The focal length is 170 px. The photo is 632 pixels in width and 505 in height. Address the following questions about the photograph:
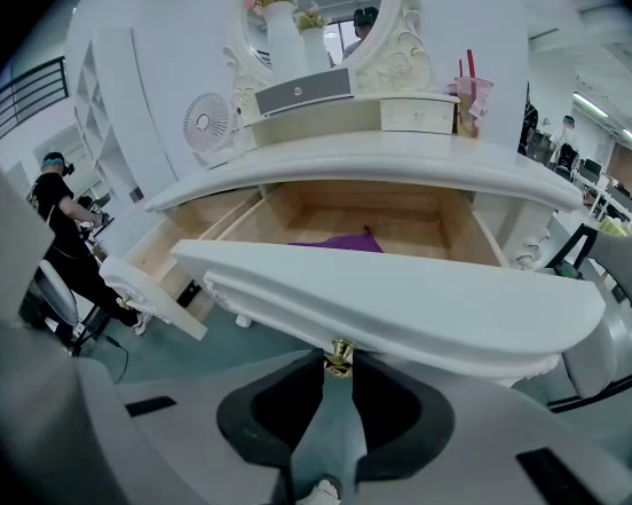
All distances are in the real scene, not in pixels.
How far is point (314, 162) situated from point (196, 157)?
400 millimetres

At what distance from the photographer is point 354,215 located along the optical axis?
1.088ft

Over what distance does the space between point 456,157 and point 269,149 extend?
41.1 centimetres

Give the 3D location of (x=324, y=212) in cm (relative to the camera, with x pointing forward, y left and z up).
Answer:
(36.3, -1.7, 8.5)

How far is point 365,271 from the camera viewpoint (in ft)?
0.335

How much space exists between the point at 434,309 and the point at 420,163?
0.141 metres

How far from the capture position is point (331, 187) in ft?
1.135

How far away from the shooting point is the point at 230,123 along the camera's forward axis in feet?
1.093

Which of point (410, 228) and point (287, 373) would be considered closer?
point (287, 373)

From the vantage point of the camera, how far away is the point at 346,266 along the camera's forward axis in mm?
107

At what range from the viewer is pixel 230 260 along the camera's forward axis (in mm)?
134

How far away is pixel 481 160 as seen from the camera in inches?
5.28

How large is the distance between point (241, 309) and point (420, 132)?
493 millimetres

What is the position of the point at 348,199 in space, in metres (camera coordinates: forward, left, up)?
(0.347, -0.066, 0.110)

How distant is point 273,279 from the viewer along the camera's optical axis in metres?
0.116

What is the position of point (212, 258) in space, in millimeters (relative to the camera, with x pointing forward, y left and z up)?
(143, 91, -4)

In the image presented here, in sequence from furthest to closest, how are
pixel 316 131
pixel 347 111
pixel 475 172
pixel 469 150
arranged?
pixel 316 131, pixel 347 111, pixel 469 150, pixel 475 172

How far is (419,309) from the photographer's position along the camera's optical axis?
82 mm

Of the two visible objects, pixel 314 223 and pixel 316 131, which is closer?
pixel 314 223

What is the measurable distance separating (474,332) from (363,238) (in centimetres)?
21.2

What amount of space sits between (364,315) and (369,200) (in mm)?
289

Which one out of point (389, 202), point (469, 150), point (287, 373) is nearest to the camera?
point (287, 373)

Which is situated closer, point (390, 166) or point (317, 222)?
point (390, 166)
